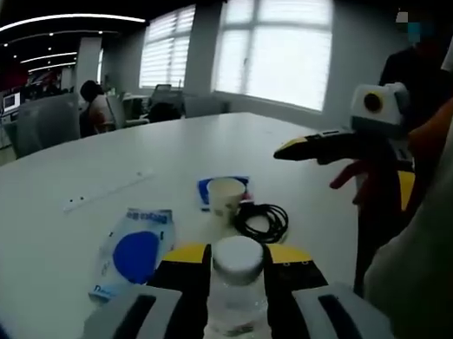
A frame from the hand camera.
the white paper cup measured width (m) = 0.062
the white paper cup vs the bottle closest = bottle
